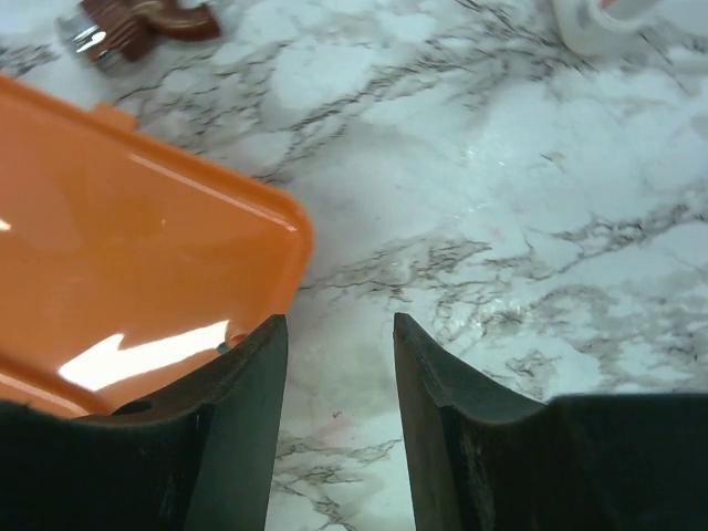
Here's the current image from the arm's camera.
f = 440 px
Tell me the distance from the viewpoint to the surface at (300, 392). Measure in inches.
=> The camera is 11.9in from the surface at (300, 392).
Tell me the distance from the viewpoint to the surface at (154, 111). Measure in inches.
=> The camera is 11.1in from the surface at (154, 111).
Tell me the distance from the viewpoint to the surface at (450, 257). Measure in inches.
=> The camera is 11.1in from the surface at (450, 257).
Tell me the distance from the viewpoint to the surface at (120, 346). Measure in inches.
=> The camera is 8.8in from the surface at (120, 346).
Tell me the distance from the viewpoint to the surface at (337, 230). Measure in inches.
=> The camera is 11.2in from the surface at (337, 230).
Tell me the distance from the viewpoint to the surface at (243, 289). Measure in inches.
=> The camera is 8.6in from the surface at (243, 289).
